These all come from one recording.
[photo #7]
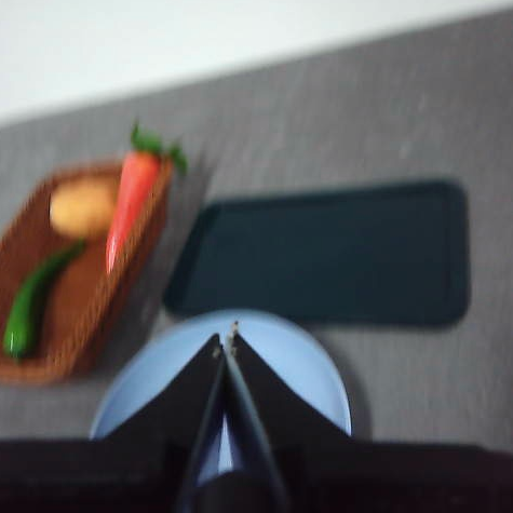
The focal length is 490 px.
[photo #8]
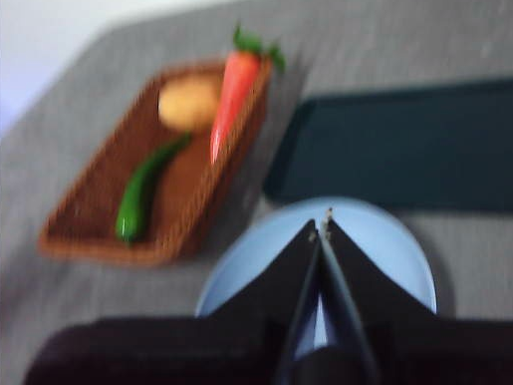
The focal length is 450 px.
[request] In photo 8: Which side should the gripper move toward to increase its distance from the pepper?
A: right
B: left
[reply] A
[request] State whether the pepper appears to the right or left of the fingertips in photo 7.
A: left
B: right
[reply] A
